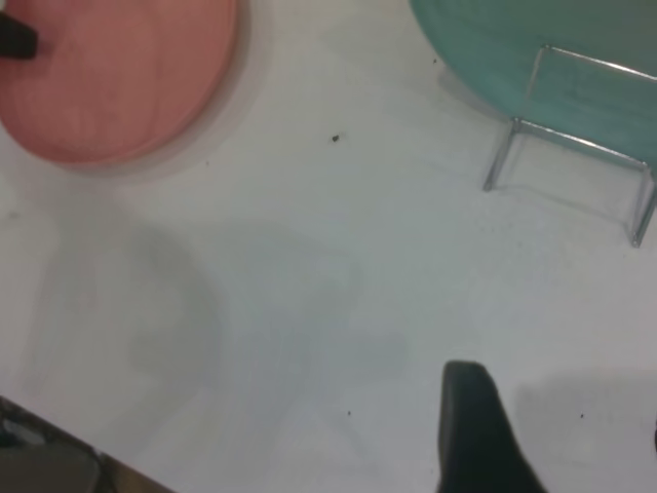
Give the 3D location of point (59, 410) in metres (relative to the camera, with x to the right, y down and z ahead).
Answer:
(-0.179, 0.108, 0.428)

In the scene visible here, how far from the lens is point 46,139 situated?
46.8cm

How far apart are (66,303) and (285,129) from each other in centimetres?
19.9

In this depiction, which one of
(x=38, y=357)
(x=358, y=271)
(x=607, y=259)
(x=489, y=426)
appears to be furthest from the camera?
(x=38, y=357)

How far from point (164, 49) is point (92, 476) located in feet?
3.39

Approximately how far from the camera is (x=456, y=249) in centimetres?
37.6

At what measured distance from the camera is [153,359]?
16.41 inches

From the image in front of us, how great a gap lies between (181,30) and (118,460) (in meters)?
0.31

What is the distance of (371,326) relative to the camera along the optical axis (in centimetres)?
38.0

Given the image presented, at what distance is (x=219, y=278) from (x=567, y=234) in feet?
0.72

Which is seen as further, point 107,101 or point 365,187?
point 107,101

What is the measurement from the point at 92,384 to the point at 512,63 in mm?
334

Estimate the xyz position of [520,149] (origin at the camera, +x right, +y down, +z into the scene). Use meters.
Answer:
(0.119, -0.062, 0.379)

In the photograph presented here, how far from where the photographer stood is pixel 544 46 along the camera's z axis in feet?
1.06

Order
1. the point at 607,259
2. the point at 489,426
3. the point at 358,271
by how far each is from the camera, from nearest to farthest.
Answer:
the point at 489,426, the point at 607,259, the point at 358,271

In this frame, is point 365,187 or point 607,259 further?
point 365,187

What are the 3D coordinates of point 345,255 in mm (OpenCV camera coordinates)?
(14, 2, 395)

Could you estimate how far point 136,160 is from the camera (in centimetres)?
45.9

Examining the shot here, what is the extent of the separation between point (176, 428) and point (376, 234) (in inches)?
6.99

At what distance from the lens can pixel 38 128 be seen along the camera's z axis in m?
0.47

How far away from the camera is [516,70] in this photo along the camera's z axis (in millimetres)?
353

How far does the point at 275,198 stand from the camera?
16.50 inches

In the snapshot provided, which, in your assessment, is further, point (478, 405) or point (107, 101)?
point (107, 101)
